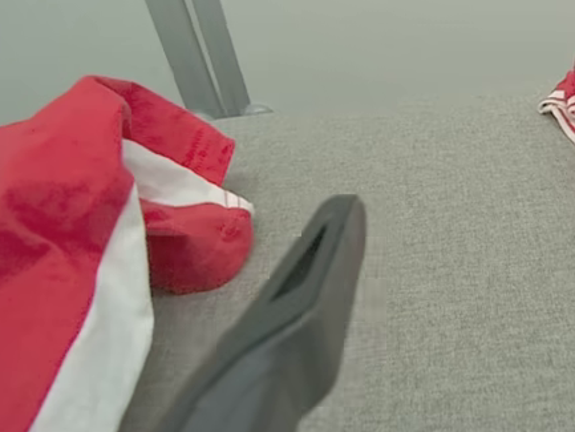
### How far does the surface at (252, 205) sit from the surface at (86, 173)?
~11.8 cm

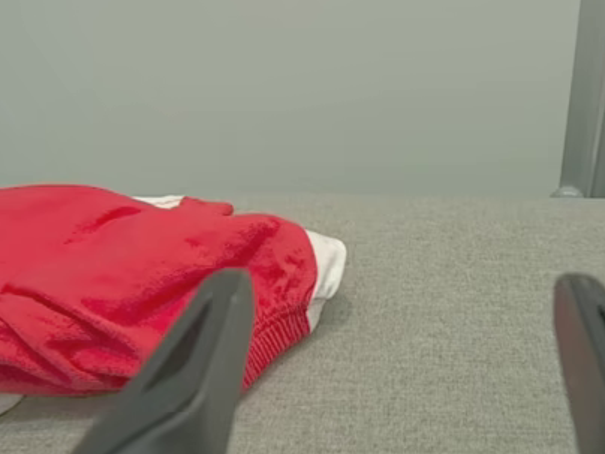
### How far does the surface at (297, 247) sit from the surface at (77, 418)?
~11.6 cm

